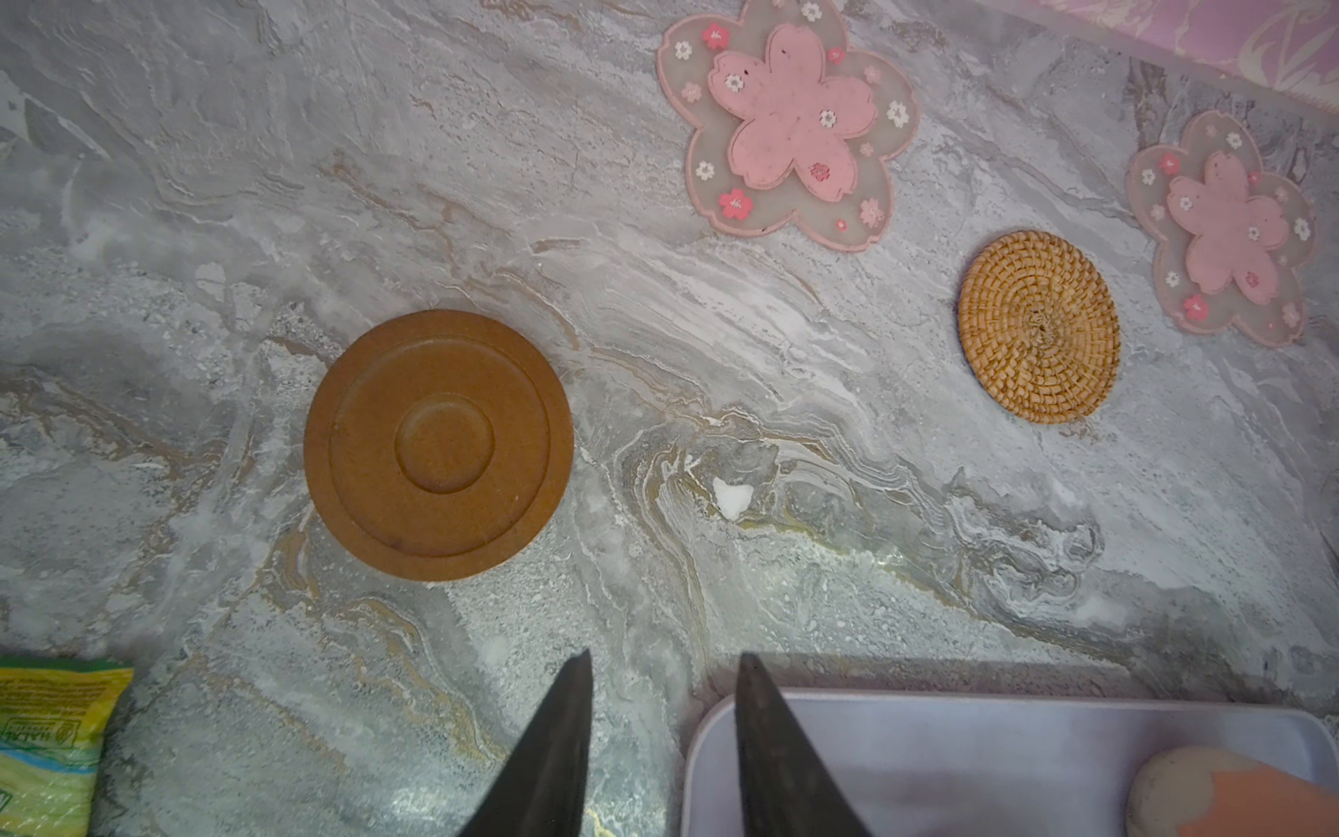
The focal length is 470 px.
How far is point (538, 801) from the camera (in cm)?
6.1
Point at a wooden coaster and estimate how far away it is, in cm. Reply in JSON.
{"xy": [439, 420], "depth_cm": 20.9}
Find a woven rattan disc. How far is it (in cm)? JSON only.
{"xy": [1039, 326], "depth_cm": 27.3}
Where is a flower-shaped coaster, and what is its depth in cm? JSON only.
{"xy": [797, 106], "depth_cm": 26.5}
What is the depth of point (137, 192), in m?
0.20
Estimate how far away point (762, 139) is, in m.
0.26
